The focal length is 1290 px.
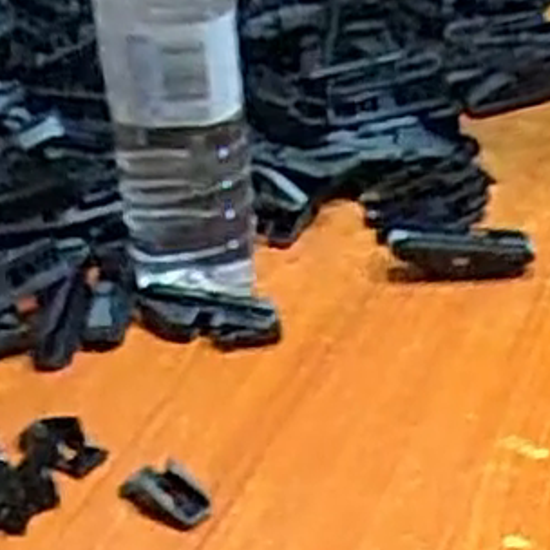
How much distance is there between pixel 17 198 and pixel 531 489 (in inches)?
13.16

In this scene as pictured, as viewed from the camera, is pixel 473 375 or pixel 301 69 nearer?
pixel 473 375

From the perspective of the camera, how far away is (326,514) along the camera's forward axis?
20.33 inches

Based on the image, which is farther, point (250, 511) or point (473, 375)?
point (473, 375)

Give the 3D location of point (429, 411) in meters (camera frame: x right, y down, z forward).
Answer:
(0.069, 0.061, 0.572)

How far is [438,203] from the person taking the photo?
0.719m

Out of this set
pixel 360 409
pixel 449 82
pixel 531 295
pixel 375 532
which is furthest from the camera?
pixel 449 82

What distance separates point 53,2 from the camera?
84.5 cm

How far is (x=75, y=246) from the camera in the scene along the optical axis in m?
0.685

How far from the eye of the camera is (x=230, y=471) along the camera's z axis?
53.9 cm

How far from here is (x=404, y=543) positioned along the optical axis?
50.0 cm

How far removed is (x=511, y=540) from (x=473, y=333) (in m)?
0.148

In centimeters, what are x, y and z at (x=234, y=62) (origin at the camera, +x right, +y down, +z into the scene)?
(-1.9, -9.9, 61.1)

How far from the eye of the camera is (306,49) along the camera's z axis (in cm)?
86.5

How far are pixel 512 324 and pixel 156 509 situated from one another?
206 millimetres

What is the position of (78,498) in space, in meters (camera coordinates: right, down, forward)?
(-0.082, 0.093, 0.539)

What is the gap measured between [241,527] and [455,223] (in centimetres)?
25.3

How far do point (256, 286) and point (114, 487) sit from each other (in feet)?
0.515

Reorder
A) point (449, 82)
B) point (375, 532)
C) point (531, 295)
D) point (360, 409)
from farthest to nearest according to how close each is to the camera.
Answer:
point (449, 82) > point (531, 295) > point (360, 409) > point (375, 532)

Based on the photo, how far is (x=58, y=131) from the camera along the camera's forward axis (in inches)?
28.81

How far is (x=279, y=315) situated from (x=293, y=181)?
0.112 metres

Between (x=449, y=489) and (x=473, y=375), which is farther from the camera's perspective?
(x=473, y=375)

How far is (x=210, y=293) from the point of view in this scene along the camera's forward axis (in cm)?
63.6
